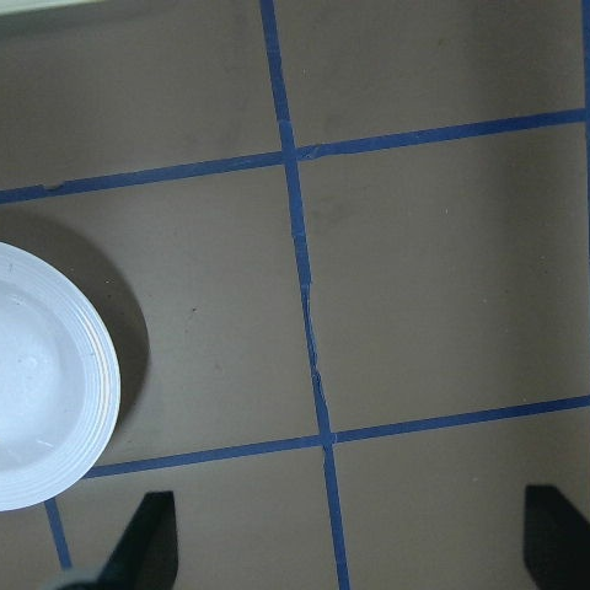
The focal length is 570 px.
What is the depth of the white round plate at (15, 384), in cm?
46.1
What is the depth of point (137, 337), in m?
0.468
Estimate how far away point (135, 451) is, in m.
0.490
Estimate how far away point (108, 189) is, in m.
0.442
